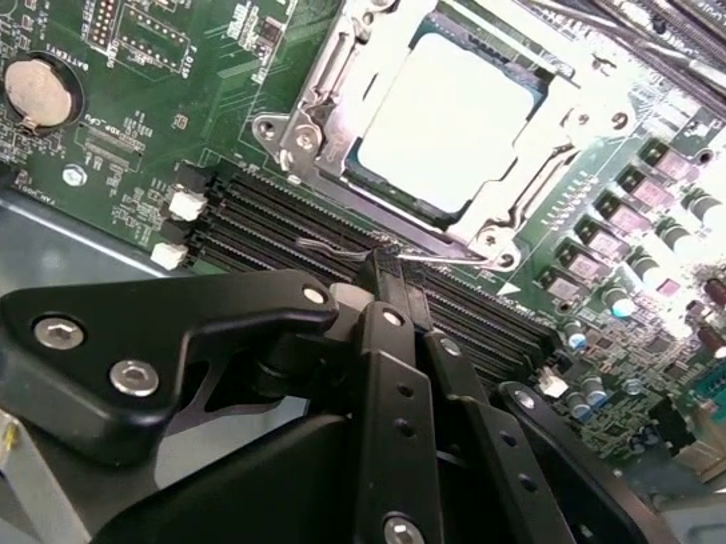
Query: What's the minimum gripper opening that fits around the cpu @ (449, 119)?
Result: 4.3cm
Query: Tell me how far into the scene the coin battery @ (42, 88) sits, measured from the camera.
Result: 15.9cm
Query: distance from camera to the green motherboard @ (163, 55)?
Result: 15.8cm
